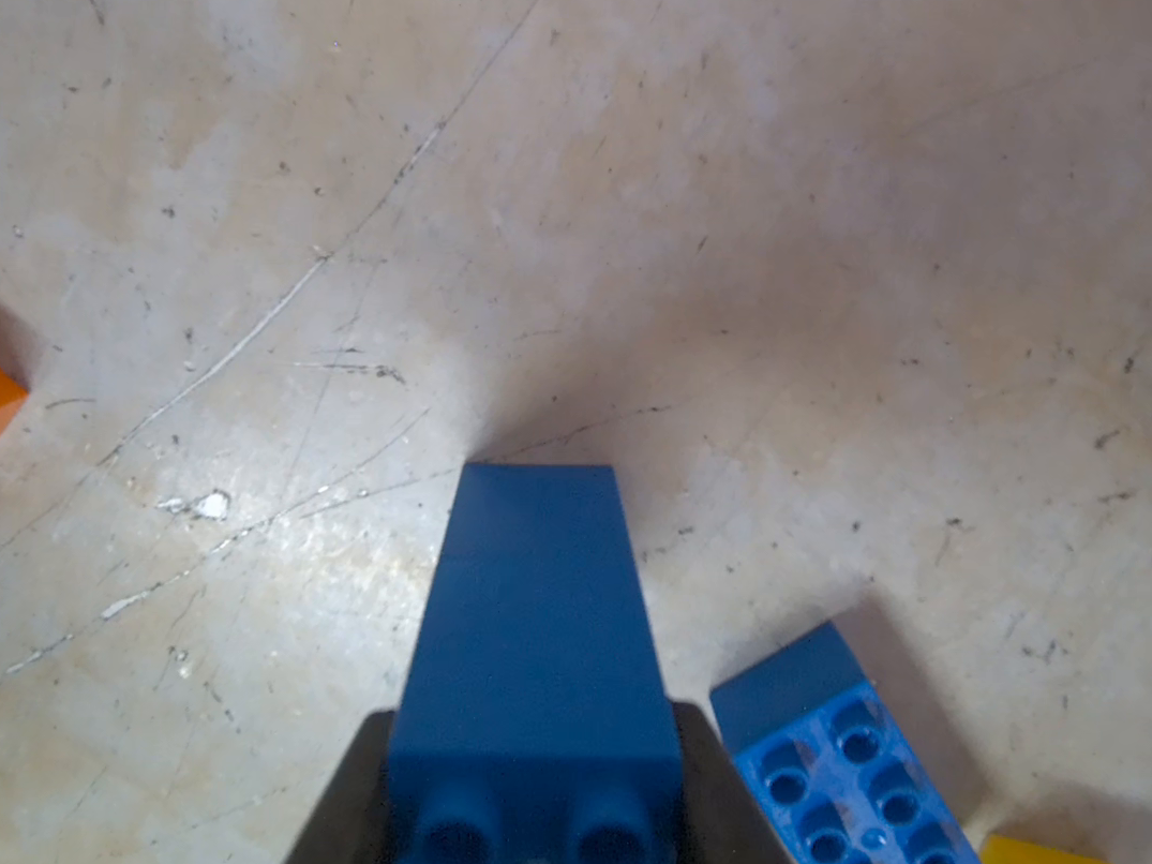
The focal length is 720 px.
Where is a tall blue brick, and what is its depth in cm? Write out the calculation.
Pixel: (535, 751)
Edges: (392, 734), (678, 742)
Size in the image = √((678 - 392)² + (742 - 734)²) = 286 px
True size ≈ 3.1 cm
Distance = focal length · true size / size in the image = 720 · 3.1 / 286 = 7.8 cm
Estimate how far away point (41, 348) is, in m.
0.149
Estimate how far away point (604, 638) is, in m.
0.095
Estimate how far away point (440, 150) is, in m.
0.139
